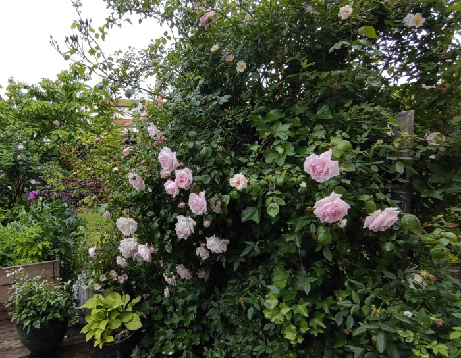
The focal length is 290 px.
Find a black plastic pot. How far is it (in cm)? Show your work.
Pixel: (43, 337)
Endpoints: (24, 344), (66, 329)
Size in pixels = √((66 - 24)² + (344 - 329)²) = 45 px
Real size ≈ 24.3 cm
Depth = focal length × real size / size in pixels = 290 × 24.3 / 45 = 156.6 cm
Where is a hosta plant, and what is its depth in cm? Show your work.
Pixel: (110, 317)
Endpoints: (83, 333), (140, 299)
Size in pixels = √((140 - 83)² + (333 - 299)²) = 66 px
Real size ≈ 33.8 cm
Depth = focal length × real size / size in pixels = 290 × 33.8 / 66 = 148.5 cm
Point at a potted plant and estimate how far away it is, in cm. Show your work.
Pixel: (39, 312)
Endpoints: (21, 267), (53, 351)
Size in pixels = √((53 - 21)² + (351 - 267)²) = 90 px
Real size ≈ 48.3 cm
Depth = focal length × real size / size in pixels = 290 × 48.3 / 90 = 155.6 cm
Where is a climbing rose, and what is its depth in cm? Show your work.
Pixel: (381, 219)
Endpoints: (363, 226), (398, 212)
Size in pixels = √((398 - 363)² + (226 - 212)²) = 38 px
Real size ≈ 11.5 cm
Depth = focal length × real size / size in pixels = 290 × 11.5 / 38 = 87.8 cm
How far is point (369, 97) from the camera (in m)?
1.18
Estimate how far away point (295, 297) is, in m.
1.04
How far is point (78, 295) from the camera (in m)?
1.96
